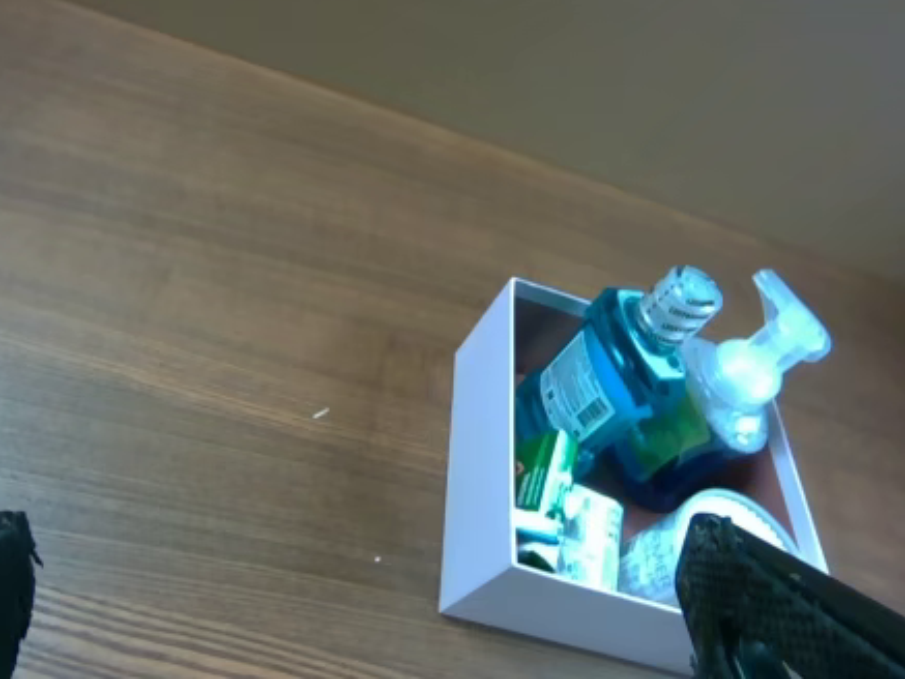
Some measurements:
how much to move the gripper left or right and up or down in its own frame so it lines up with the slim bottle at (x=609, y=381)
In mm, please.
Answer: 144 to the right, then 136 down
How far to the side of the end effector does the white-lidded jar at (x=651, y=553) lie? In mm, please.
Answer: 167 to the right
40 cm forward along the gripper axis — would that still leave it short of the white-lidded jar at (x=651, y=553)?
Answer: No.
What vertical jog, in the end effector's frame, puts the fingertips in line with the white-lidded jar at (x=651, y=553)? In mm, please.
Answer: 222 down
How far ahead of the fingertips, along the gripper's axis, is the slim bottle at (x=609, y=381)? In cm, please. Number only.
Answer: 25.8
